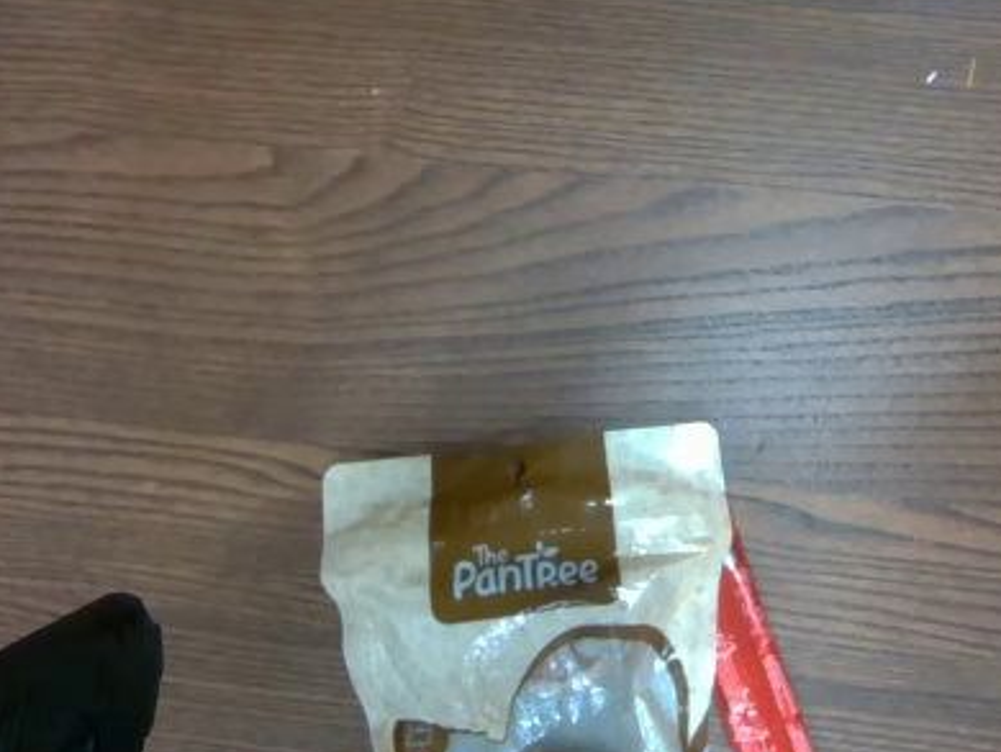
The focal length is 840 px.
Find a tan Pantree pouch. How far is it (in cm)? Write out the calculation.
Location: (524, 560)
Edge pixels: (342, 615), (714, 615)
Span in the image = 714 - 342 = 372 px
Real span: about 14.1 cm
Depth = focal length * real span / span in the image = 840 * 14.1 / 372 = 31.8 cm
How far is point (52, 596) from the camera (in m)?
0.336
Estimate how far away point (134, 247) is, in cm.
34.9
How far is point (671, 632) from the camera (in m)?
0.315
